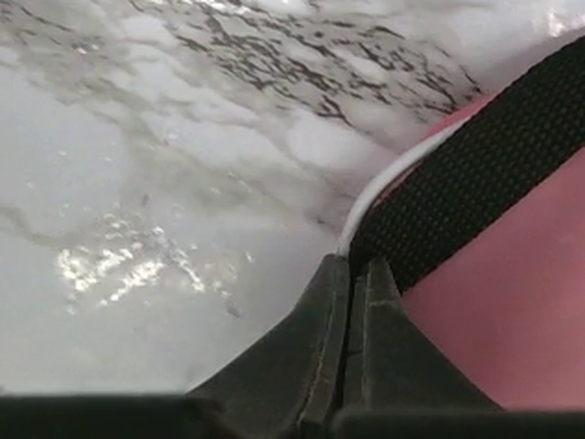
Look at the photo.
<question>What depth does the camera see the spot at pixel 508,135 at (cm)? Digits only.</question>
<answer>14.4</answer>
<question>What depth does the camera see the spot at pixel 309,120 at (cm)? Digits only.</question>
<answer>15.7</answer>
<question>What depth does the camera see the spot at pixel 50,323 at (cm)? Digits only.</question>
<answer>17.3</answer>
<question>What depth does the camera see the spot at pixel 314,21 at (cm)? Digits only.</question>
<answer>15.2</answer>
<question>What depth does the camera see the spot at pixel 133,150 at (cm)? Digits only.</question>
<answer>16.2</answer>
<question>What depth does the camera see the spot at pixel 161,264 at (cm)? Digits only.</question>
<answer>16.8</answer>
